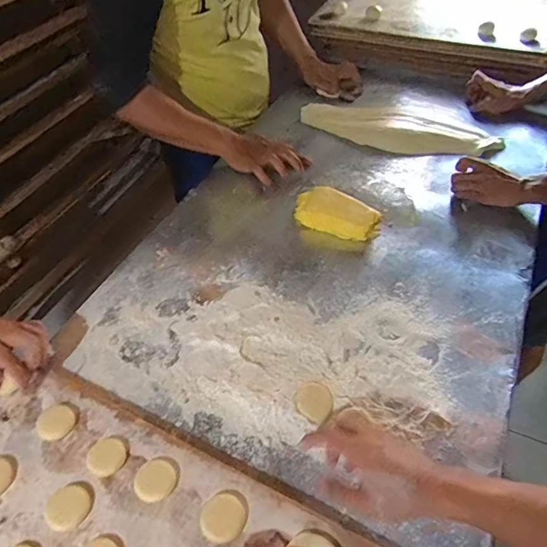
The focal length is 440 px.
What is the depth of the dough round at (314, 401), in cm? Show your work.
Edges: (315, 381), (315, 424)
Physical size ~ 5.7 cm
Size in pixels = 424 - 381 = 43 px
Depth = focal length * physical size / size in pixels = 440 * 5.7 / 43 = 58.3 cm
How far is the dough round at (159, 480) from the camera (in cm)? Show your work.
Edges: (134, 479), (178, 479)
Physical size ~ 5.2 cm
Size in pixels = 178 - 134 = 44 px
Depth = focal length * physical size / size in pixels = 440 * 5.2 / 44 = 52.0 cm
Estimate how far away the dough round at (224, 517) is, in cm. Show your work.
Edges: (224, 490), (224, 544)
Physical size ~ 5.9 cm
Size in pixels = 544 - 490 = 54 px
Depth = focal length * physical size / size in pixels = 440 * 5.9 / 54 = 48.1 cm
